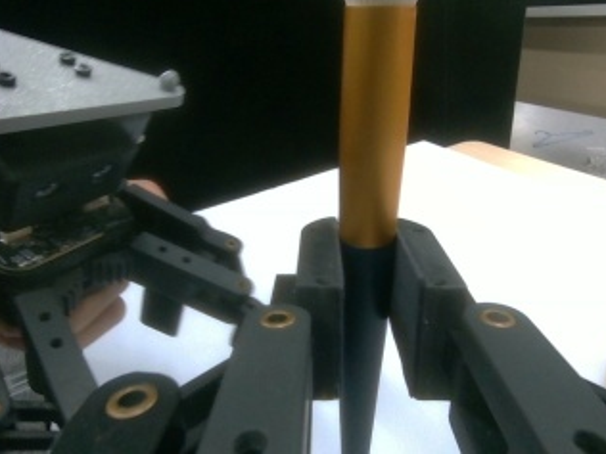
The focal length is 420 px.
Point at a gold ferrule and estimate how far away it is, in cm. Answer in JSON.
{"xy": [378, 27], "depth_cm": 7.6}
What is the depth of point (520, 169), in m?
0.542
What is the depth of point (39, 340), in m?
0.116
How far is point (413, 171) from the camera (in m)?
0.545
